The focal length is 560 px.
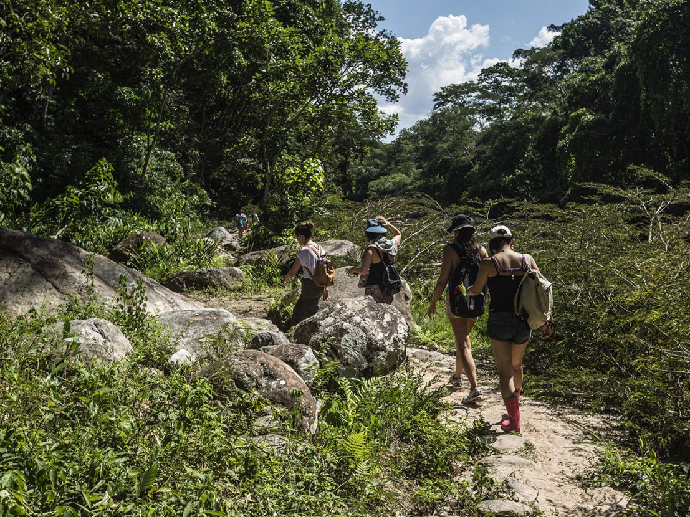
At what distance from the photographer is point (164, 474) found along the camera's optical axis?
9.37 feet

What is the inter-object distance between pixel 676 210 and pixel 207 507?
15.2 metres

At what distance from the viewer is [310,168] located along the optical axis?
14.3 metres

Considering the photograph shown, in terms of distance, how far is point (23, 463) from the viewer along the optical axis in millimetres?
2569

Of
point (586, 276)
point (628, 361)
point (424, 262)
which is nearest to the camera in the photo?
point (628, 361)

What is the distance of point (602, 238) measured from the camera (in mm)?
7048

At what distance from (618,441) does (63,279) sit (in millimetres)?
5686

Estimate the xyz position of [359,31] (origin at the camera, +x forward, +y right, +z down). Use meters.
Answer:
(27.01, 0.73, -11.02)

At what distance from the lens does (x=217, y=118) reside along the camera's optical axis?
2649cm

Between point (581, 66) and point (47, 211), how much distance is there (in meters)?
28.5

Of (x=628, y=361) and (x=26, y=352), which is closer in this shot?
(x=26, y=352)

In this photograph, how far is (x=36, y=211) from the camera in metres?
12.0

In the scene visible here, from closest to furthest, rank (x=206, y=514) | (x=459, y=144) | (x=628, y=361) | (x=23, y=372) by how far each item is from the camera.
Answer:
(x=206, y=514), (x=23, y=372), (x=628, y=361), (x=459, y=144)

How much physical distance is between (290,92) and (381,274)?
1057 centimetres

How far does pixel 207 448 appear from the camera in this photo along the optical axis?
3149 millimetres

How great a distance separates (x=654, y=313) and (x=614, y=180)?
711 inches

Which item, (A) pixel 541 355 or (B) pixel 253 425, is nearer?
(B) pixel 253 425

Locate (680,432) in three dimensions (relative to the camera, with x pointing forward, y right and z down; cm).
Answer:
(385, 236, 122)

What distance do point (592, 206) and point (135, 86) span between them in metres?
14.3

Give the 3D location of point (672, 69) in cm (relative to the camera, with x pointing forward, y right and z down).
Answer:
(1590, 948, -547)

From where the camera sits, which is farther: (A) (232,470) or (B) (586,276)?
(B) (586,276)

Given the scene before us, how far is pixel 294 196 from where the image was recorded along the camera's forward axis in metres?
14.1

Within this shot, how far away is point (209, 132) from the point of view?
25.6m
